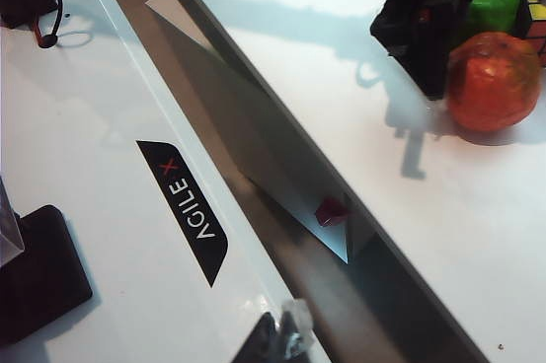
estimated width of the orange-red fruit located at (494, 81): 67 millimetres.
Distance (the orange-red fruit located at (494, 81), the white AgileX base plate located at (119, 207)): 304 millimetres.
